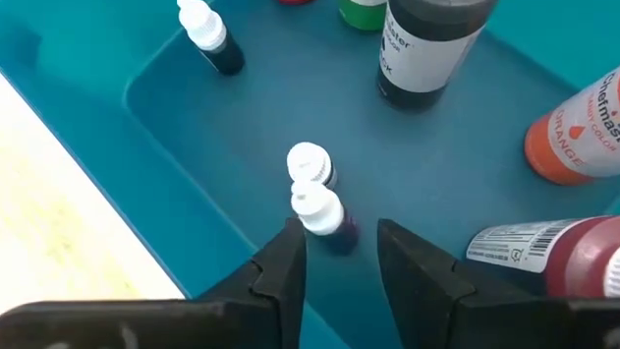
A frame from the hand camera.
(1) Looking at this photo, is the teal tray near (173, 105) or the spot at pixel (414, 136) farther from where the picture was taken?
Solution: The teal tray near (173, 105) sits farther back.
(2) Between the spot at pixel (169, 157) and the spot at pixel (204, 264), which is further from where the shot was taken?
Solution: The spot at pixel (169, 157) is farther.
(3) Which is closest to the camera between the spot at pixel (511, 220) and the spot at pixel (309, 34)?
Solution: The spot at pixel (511, 220), I think.
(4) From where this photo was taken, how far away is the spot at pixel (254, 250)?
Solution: Close to 16.2 cm.
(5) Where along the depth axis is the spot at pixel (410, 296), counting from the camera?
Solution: 7.8 cm, roughly.
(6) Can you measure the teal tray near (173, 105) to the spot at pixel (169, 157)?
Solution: roughly 3.2 cm
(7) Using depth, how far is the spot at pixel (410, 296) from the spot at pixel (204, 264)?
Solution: approx 7.5 cm
